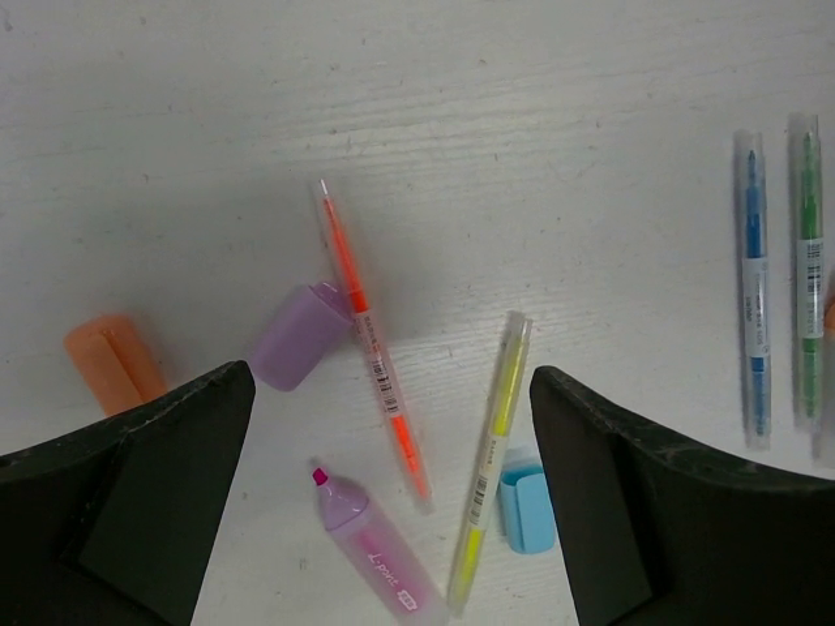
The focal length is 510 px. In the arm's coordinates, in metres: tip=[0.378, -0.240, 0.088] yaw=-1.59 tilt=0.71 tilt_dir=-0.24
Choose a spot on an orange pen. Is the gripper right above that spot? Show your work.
Orange pen: at (381, 365)
Going straight down, the gripper lands at: (367, 329)
Offset right in the picture ≈ 0.005 m
Offset up in the picture ≈ -0.016 m
Picture right, in the arm's axes = (cos(yaw), sin(yaw)) = (cos(-1.59), sin(-1.59)) = (-0.019, -1.000)
Picture up, in the arm's axes = (-sin(yaw), cos(yaw)) = (1.000, -0.019)
Move = offset right · picture right + offset up · picture up = 0.005 · (-0.019, -1.000) + (-0.016) · (1.000, -0.019) = (-0.016, -0.005) m
Target = tip + move = (0.378, -0.240) + (-0.016, -0.005) = (0.362, -0.245) m
Length of the move = √((-0.016)² + (-0.005)²) = 0.017 m
Lined up (within 0.02 m)? 0.017 < 0.02, so yes
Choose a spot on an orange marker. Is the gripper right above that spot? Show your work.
Orange marker: at (114, 361)
Going straight down, the gripper lands at: (367, 329)
Offset right in the picture ≈ -0.096 m
Offset up in the picture ≈ -0.007 m
Picture right, in the arm's axes = (cos(yaw), sin(yaw)) = (cos(-1.59), sin(-1.59)) = (-0.019, -1.000)
Picture up, in the arm's axes = (-sin(yaw), cos(yaw)) = (1.000, -0.019)
Move = offset right · picture right + offset up · picture up = -0.096 · (-0.019, -1.000) + (-0.007) · (1.000, -0.019) = (-0.005, 0.096) m
Target = tip + move = (0.378, -0.240) + (-0.005, 0.096) = (0.373, -0.144) m
Length of the move = √((-0.005)² + 0.096²) = 0.096 m
Lined up (within 0.02 m)? 0.096 ≥ 0.02, so no
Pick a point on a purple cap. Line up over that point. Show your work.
Purple cap: at (311, 322)
Going straight down, the gripper lands at: (367, 329)
Offset right in the picture ≈ -0.023 m
Offset up in the picture ≈ 0.006 m
Picture right, in the arm's axes = (cos(yaw), sin(yaw)) = (cos(-1.59), sin(-1.59)) = (-0.019, -1.000)
Picture up, in the arm's axes = (-sin(yaw), cos(yaw)) = (1.000, -0.019)
Move = offset right · picture right + offset up · picture up = -0.023 · (-0.019, -1.000) + 0.006 · (1.000, -0.019) = (0.006, 0.023) m
Target = tip + move = (0.378, -0.240) + (0.006, 0.023) = (0.384, -0.217) m
Length of the move = √(0.006² + 0.023²) = 0.024 m
Already lined up (within 0.02 m)? 0.024 ≥ 0.02, so no
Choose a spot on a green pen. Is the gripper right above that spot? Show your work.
Green pen: at (804, 136)
Going straight down, the gripper lands at: (367, 329)
Offset right in the picture ≈ 0.193 m
Offset up in the picture ≈ 0.081 m
Picture right, in the arm's axes = (cos(yaw), sin(yaw)) = (cos(-1.59), sin(-1.59)) = (-0.019, -1.000)
Picture up, in the arm's axes = (-sin(yaw), cos(yaw)) = (1.000, -0.019)
Move = offset right · picture right + offset up · picture up = 0.193 · (-0.019, -1.000) + 0.081 · (1.000, -0.019) = (0.077, -0.195) m
Target = tip + move = (0.378, -0.240) + (0.077, -0.195) = (0.455, -0.435) m
Length of the move = √(0.077² + (-0.195)²) = 0.210 m
Lined up (within 0.02 m)? 0.210 ≥ 0.02, so no
